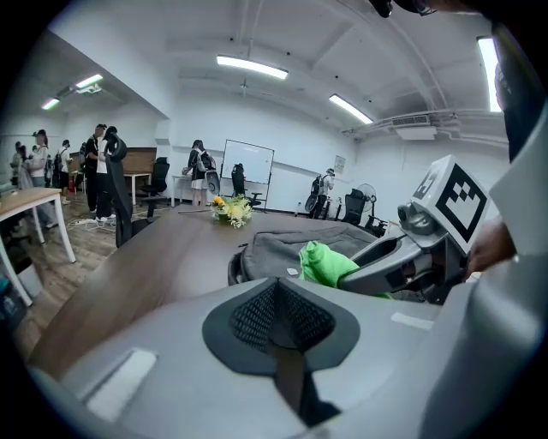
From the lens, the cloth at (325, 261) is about 14 cm away.
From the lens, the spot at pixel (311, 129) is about 330 cm away.
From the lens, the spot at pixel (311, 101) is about 264 cm away.
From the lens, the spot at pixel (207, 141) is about 272 cm away.
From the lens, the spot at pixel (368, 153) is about 342 cm away.
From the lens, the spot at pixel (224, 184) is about 306 cm away.
